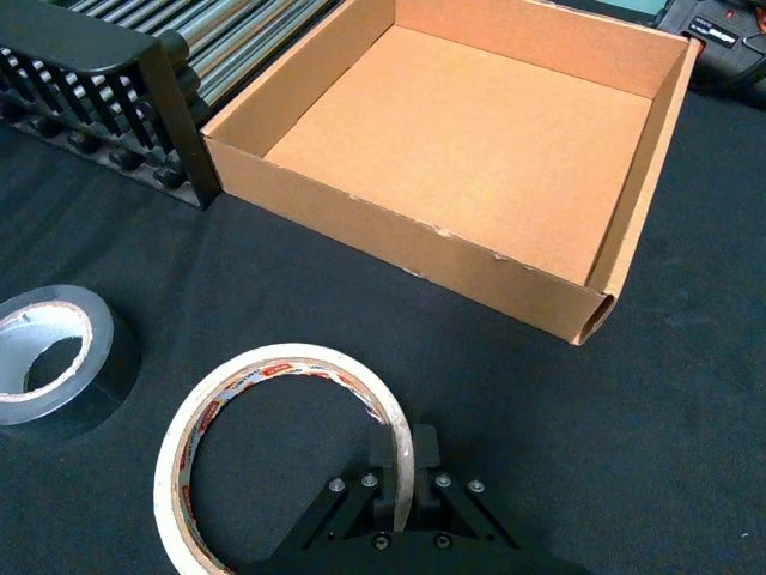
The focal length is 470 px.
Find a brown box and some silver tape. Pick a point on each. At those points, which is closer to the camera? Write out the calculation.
Brown box: pixel (476, 143), depth ≈ 27.6 cm
Silver tape: pixel (46, 316), depth ≈ 19.6 cm
Comparison: 19.6 < 27.6
Closer: silver tape
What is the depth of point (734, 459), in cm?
17.9
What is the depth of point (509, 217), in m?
0.246
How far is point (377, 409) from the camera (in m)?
0.185
